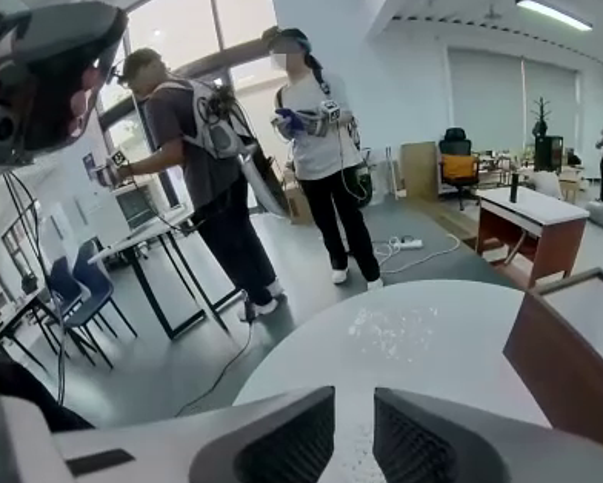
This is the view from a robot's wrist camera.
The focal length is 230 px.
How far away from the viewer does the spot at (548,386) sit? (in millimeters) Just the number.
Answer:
106
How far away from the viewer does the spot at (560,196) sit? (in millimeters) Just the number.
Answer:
1826
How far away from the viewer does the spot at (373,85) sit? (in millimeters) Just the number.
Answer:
3150
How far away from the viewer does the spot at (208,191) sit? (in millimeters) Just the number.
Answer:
1196
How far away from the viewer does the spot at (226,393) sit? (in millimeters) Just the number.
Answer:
1073
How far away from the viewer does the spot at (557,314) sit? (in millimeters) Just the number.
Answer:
115
